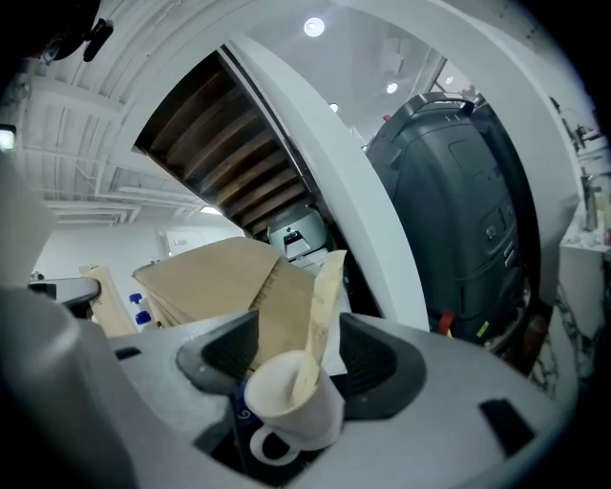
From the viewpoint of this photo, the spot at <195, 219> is 106.2 inches away.
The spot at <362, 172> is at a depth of 13.1 inches.
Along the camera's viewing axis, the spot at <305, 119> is 14.0 inches out.
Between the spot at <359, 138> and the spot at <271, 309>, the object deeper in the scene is the spot at <359, 138>.
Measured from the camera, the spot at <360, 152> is 12.9 inches away.
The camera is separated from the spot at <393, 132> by 14.0 inches.
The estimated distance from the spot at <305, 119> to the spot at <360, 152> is 7.8 inches.
